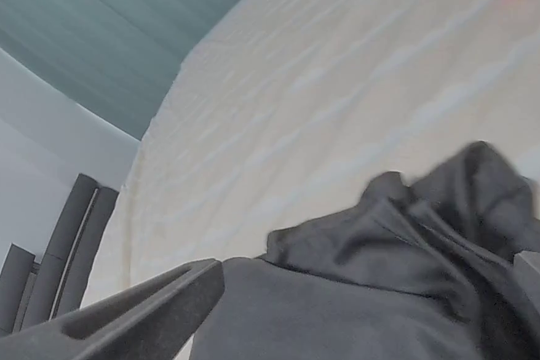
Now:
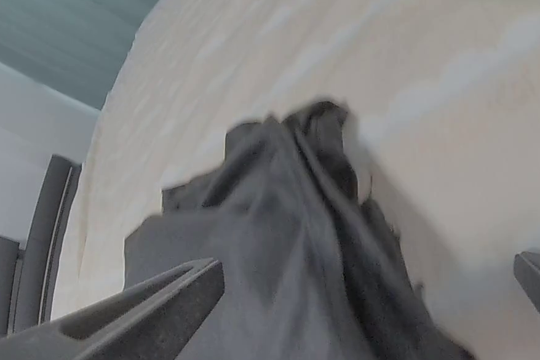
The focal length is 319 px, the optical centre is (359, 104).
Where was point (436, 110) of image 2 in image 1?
out of view
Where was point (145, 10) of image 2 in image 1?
[189, 42]
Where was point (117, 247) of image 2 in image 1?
hidden
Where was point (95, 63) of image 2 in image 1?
[132, 89]
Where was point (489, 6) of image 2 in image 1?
out of view
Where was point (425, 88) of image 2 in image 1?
out of view
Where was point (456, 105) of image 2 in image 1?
out of view
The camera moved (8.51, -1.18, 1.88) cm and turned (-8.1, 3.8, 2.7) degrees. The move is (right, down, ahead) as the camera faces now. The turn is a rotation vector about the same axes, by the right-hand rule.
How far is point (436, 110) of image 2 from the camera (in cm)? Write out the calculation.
Same point in image 1: out of view, so can't triangulate
Estimated depth ≈ 13.4 cm
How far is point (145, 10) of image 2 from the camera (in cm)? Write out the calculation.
Same point in image 1: (189, 42)
Lens distortion: too large to triangulate
Estimated depth ≈ 154.4 cm
